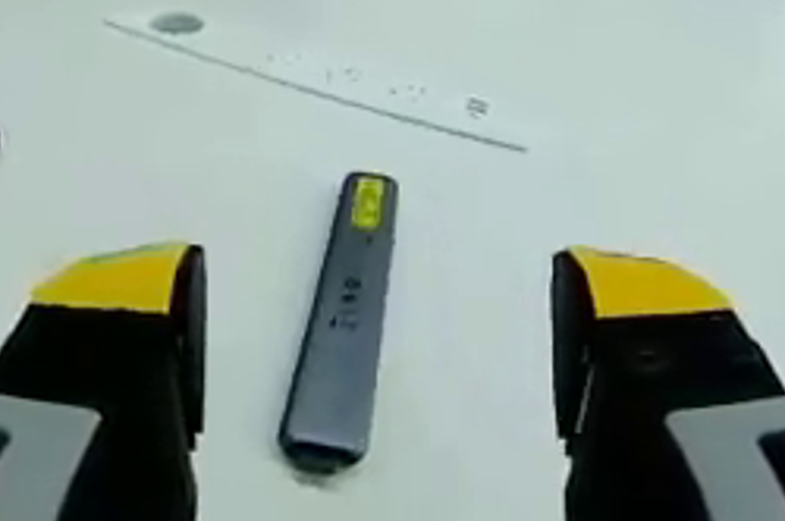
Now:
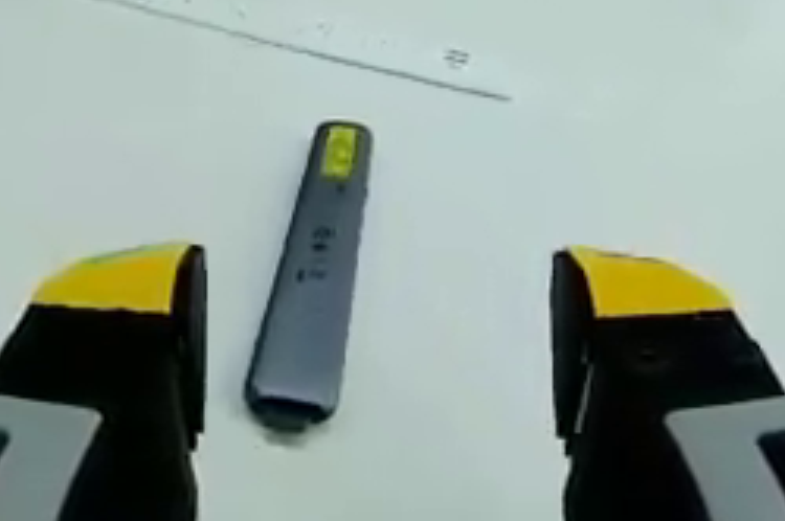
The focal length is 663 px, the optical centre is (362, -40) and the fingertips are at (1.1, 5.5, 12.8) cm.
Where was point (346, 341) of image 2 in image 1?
[375, 388]
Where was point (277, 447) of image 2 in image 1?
[310, 488]
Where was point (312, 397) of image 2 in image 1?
[342, 442]
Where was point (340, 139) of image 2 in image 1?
[368, 191]
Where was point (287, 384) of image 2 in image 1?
[319, 430]
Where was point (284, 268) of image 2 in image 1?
[315, 317]
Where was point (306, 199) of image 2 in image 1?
[335, 250]
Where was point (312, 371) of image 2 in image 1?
[342, 418]
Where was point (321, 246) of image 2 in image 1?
[351, 297]
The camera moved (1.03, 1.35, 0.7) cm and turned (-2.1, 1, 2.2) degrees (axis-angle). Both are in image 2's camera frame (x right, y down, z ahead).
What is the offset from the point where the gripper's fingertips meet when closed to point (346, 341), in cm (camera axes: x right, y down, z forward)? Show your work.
Match in image 1: (375, 388)
Lens distortion: too large to triangulate
Depth ≈ 16.6 cm
Right of the camera ≈ -0.4 cm
Down from the camera ≈ 10.9 cm
Offset = (right, down, depth) − fingertips = (-0.4, 10.9, 16.6) − (1.1, 5.5, 12.8) = (-1.5, 5.4, 3.8) cm
Between the fingers? no
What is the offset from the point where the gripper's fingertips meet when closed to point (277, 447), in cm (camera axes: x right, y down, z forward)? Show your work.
Match in image 1: (310, 488)
Lens distortion: too large to triangulate
Depth ≈ 13.6 cm
Right of the camera ≈ -2.2 cm
Down from the camera ≈ 12.6 cm
Offset = (right, down, depth) − fingertips = (-2.2, 12.6, 13.6) − (1.1, 5.5, 12.8) = (-3.3, 7.1, 0.8) cm
Between the fingers? no
